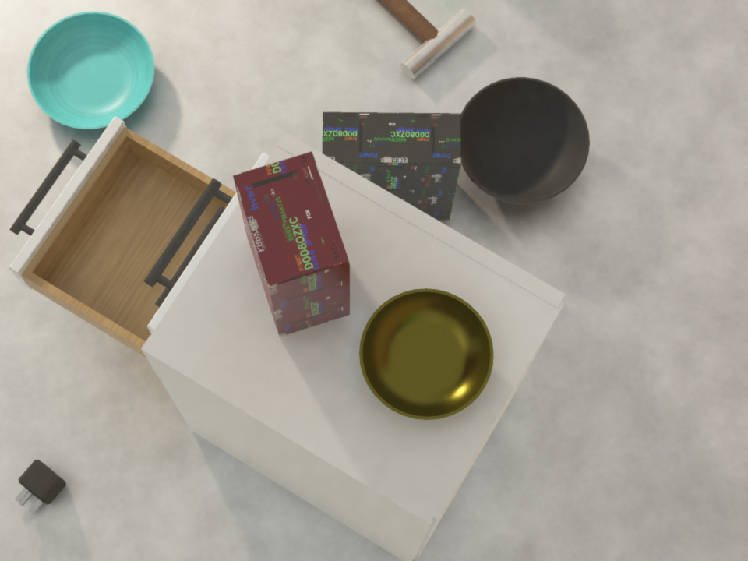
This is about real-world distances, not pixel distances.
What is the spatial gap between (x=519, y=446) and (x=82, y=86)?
0.714 metres

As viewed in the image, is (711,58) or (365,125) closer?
(365,125)

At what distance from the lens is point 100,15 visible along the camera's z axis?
189.3cm

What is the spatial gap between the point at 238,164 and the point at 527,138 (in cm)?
36.7

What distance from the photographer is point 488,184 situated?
185.7 centimetres

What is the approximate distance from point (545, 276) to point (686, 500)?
31.9cm

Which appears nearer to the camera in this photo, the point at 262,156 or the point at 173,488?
the point at 262,156

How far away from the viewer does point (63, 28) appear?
1895 mm

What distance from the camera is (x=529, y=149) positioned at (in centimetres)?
188.4

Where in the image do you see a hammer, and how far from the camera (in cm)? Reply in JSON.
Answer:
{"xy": [428, 34], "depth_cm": 190.1}

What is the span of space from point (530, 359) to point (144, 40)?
30.56 inches

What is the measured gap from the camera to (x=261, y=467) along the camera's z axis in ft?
5.594

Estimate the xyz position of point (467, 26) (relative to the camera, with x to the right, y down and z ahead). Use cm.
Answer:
(11.9, -32.6, 190.8)

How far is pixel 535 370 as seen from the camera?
1813 millimetres

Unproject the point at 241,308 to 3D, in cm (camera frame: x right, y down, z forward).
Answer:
(-12.1, 2.6, 136.8)

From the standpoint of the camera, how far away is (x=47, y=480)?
1727 millimetres

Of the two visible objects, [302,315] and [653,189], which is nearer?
[302,315]

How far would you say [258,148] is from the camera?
1.884 meters

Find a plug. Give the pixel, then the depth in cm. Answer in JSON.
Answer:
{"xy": [40, 485], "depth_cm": 172.6}
